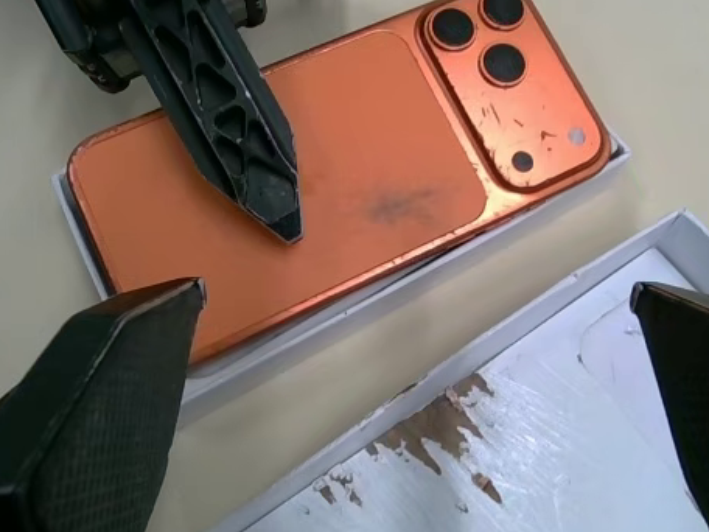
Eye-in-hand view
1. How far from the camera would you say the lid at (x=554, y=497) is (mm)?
approximately 171 mm
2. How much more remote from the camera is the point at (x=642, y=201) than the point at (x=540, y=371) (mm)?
approximately 44 mm
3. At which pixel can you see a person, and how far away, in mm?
no person in view
